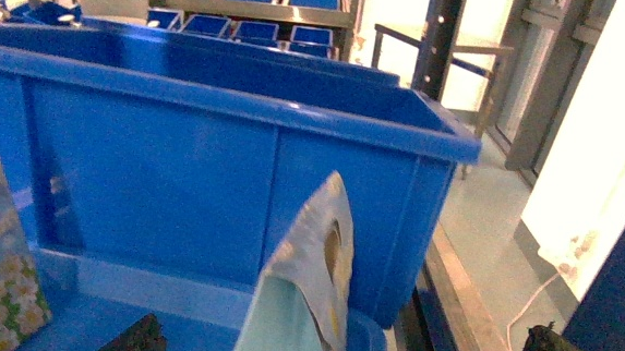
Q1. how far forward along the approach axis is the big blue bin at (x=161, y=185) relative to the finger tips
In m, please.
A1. 0.226 metres

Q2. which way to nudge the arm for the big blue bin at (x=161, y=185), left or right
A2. Left

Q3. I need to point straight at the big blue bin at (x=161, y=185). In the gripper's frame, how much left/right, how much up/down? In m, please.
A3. Left 0.121 metres and down 0.067 metres

